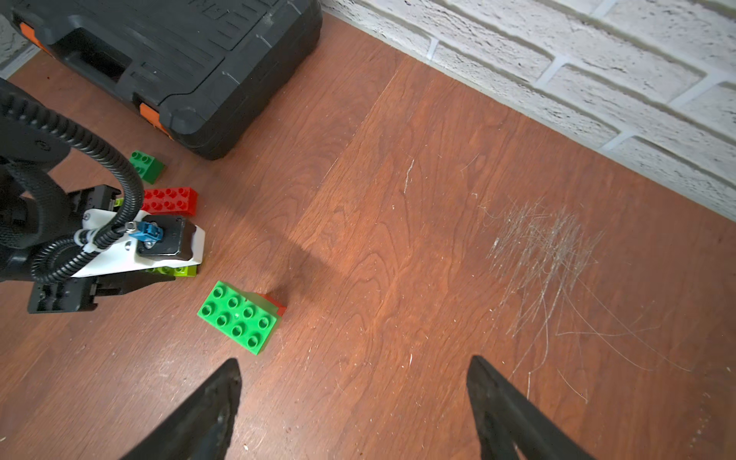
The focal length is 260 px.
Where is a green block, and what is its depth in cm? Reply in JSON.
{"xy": [246, 321], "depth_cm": 22.5}
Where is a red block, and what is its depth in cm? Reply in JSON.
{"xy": [162, 200], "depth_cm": 33.3}
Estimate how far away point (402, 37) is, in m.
0.421
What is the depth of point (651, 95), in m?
0.315
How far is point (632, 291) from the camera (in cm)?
34.0
